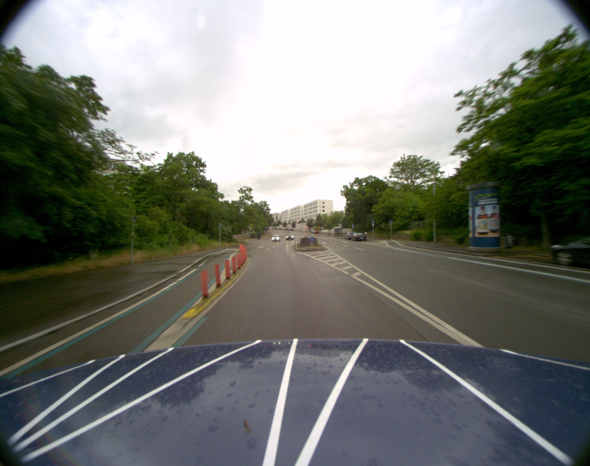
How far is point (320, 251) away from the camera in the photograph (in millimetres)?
18314

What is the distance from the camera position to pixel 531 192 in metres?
11.9

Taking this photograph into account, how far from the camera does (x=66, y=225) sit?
8447 mm

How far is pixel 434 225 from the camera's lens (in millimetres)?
25285

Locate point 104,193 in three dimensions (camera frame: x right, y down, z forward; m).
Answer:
(-9.48, -2.08, 10.27)

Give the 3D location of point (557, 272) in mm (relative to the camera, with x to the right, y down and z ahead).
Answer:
(9590, 1367, 7594)

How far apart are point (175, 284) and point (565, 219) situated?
1886 centimetres

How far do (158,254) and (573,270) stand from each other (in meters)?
21.5

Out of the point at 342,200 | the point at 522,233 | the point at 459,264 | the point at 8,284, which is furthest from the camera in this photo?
the point at 342,200

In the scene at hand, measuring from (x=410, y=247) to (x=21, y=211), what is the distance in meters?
25.0

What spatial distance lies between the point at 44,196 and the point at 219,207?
24079mm

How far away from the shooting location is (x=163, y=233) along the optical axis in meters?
18.4

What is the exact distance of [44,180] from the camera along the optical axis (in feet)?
22.8

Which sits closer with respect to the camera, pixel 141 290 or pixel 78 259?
pixel 141 290

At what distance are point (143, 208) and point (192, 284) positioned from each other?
2754cm

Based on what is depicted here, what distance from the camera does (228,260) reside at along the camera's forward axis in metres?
14.1

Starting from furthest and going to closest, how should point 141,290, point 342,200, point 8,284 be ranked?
point 342,200, point 8,284, point 141,290

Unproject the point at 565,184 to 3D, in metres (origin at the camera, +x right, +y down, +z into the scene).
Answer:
(13.31, -2.52, 10.22)

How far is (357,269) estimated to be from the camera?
9197 mm

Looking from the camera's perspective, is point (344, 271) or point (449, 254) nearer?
point (344, 271)

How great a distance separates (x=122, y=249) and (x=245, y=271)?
8.91m

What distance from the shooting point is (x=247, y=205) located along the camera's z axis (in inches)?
1450
